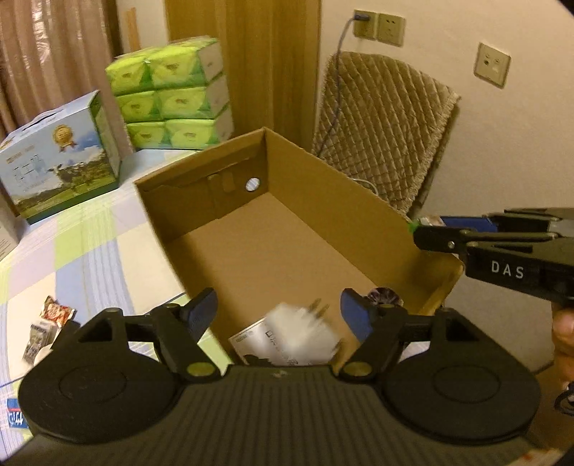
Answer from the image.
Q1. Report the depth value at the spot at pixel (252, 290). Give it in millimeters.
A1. Around 359 millimeters

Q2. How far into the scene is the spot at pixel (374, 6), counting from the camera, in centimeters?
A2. Around 53.9 centimeters

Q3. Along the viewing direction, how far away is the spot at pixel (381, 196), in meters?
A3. Around 0.785 meters

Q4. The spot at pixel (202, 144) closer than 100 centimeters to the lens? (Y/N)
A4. Y

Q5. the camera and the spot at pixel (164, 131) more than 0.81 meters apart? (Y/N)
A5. N

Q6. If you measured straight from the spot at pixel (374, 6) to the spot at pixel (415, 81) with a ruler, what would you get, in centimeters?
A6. Around 27.5 centimeters

